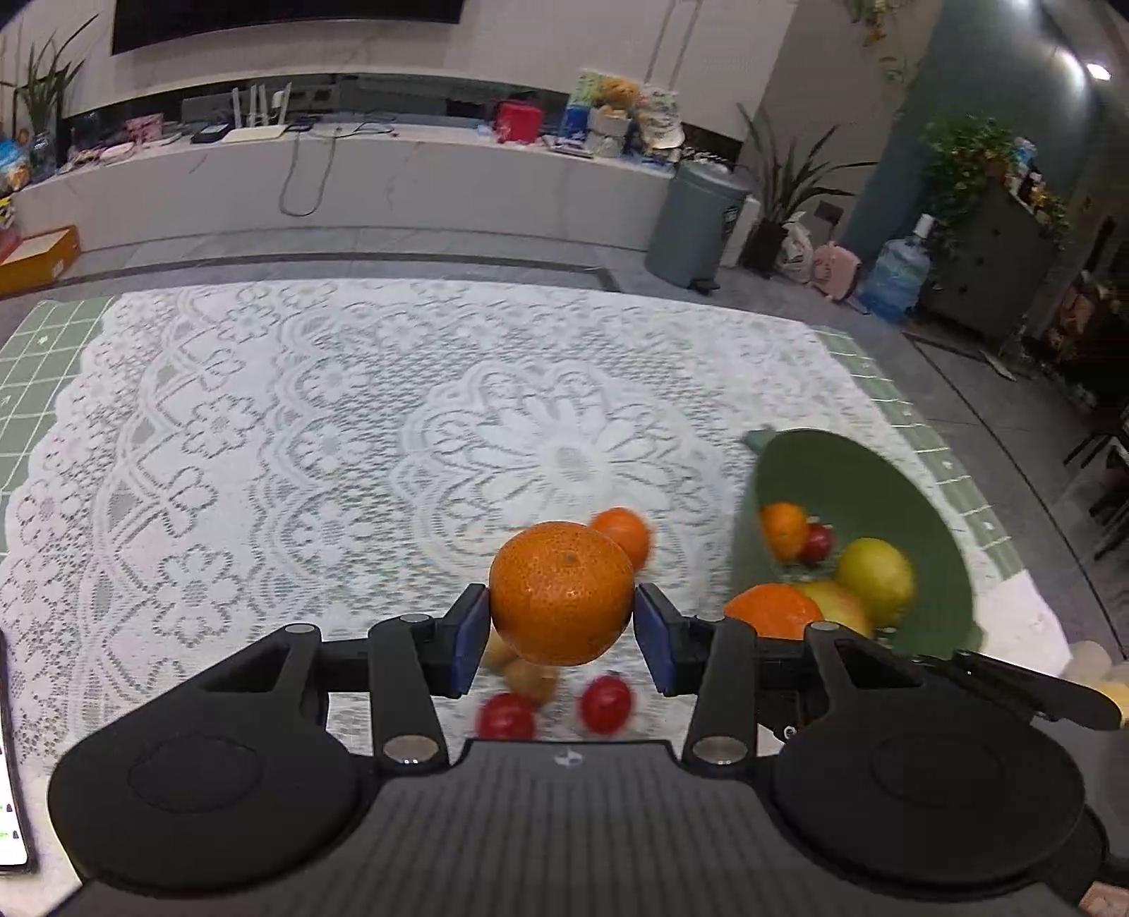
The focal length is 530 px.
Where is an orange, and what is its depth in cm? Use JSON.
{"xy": [562, 584], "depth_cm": 14.3}
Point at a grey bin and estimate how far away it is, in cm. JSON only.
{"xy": [703, 205], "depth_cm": 146.9}
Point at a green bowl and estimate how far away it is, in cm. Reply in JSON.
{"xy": [817, 469], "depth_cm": 37.2}
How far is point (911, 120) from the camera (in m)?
1.670
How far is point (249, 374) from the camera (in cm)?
36.9
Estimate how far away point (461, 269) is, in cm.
139.8
